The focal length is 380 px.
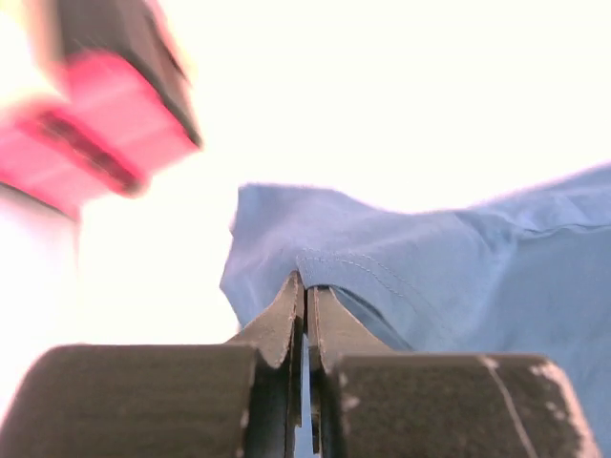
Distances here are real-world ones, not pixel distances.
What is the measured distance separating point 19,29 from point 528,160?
1.651 feet

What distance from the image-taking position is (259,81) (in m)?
0.517

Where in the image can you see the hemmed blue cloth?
[431, 276]

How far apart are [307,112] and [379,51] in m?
0.134

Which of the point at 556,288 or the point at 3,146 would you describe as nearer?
the point at 3,146

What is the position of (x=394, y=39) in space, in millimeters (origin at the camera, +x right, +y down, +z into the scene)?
(115, -263, 511)

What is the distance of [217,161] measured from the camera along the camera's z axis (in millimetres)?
481

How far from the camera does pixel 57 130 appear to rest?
1.098 feet

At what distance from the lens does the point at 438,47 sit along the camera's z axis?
1.632ft

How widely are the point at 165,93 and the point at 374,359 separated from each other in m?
0.385

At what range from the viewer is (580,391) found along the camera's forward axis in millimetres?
338

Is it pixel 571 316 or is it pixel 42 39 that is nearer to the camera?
pixel 42 39

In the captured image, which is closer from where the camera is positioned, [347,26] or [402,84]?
[402,84]

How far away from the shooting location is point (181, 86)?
464mm

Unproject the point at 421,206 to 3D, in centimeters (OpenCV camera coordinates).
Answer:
(12.5, -2.8, 42.5)

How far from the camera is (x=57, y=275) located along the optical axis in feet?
1.439

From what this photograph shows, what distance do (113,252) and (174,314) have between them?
117mm

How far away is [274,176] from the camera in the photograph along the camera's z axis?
0.463m
